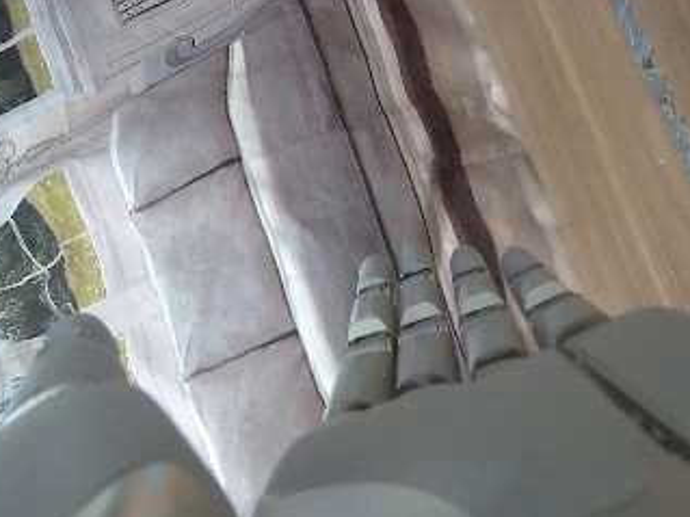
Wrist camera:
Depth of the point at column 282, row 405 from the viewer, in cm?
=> Around 50.6 centimeters.
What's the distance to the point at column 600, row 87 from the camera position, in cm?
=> Its depth is about 33.2 centimeters.
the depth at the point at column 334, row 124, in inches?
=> Roughly 21.2 inches.
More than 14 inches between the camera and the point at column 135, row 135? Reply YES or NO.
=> YES.
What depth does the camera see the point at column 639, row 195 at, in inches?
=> Looks like 12.7 inches.
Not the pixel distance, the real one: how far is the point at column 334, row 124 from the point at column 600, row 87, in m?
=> Best guess: 0.282 meters.
